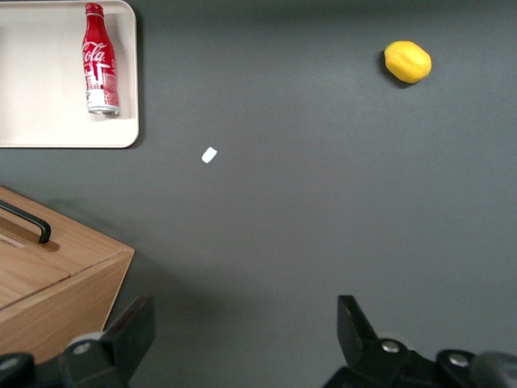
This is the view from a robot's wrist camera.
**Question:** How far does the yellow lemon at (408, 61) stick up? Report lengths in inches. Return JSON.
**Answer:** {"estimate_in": 1.9}

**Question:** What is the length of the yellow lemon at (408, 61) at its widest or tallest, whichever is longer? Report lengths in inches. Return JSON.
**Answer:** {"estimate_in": 3.1}

